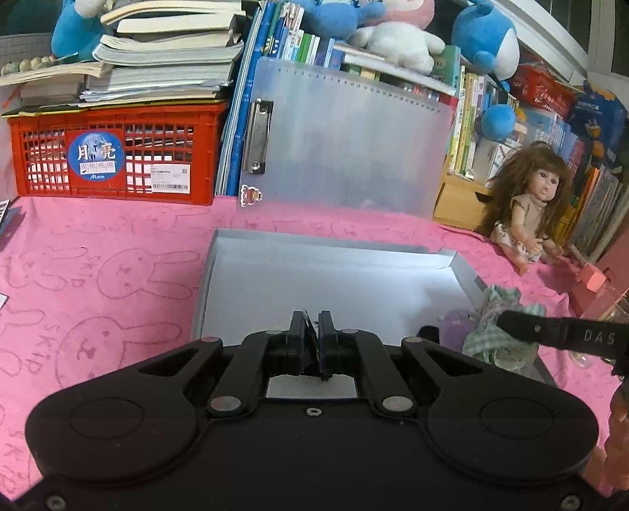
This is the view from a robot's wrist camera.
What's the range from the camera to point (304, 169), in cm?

40.2 cm

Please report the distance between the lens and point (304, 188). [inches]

16.3 in

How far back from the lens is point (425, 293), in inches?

12.2 in

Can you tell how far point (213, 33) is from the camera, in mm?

272 mm

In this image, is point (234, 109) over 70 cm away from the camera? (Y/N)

N

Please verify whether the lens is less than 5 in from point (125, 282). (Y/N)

N

